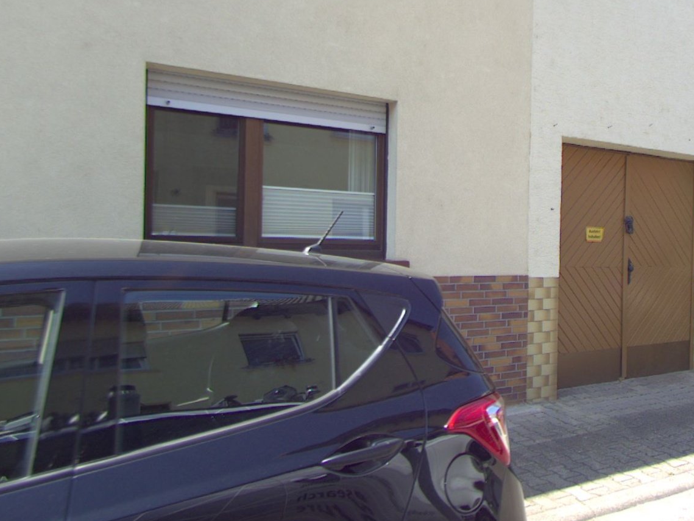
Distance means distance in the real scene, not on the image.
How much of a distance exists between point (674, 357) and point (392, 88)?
15.9 feet

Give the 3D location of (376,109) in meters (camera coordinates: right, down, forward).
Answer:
(0.25, -1.20, 4.96)

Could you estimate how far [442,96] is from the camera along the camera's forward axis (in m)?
5.07

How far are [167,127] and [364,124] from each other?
12.8 ft

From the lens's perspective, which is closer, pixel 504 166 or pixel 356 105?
pixel 356 105

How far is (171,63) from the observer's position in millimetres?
4259

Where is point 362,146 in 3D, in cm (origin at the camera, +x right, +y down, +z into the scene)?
(15, -98, 538)

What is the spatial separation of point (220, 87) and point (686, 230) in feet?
18.2

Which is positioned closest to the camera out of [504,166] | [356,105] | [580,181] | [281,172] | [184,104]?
[184,104]

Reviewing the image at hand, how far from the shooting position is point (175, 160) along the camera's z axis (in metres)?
8.06

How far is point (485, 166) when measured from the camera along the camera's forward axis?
17.2 ft

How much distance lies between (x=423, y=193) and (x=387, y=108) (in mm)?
735

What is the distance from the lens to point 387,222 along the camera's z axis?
4.97 m

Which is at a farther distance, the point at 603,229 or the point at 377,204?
the point at 603,229

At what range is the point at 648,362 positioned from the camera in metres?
6.72

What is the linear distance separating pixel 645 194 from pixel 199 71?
497 centimetres

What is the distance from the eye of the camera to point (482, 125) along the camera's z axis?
17.1ft

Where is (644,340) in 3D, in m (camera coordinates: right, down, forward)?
(3.46, 0.90, 6.60)

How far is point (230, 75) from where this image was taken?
4.38 metres

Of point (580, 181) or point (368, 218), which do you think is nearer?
point (368, 218)

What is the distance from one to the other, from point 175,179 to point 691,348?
6.79 m

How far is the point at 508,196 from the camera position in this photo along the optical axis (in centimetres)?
537

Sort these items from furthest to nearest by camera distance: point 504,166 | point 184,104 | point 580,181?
point 580,181 > point 504,166 > point 184,104
